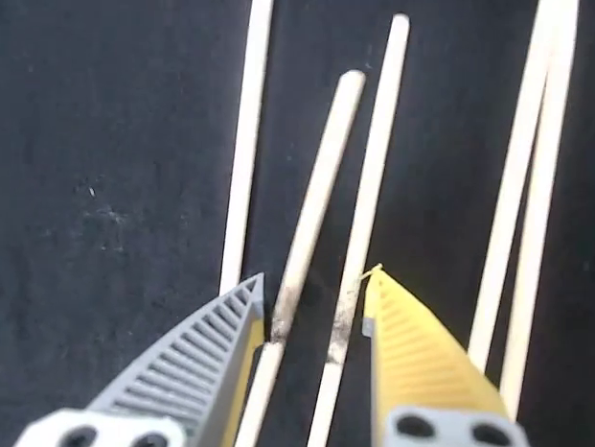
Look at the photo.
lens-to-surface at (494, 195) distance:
5.1 in
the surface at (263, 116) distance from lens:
5.2 in
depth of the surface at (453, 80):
5.0 in
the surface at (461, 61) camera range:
4.9 in
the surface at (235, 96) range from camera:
5.2 in
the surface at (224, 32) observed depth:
5.1 in
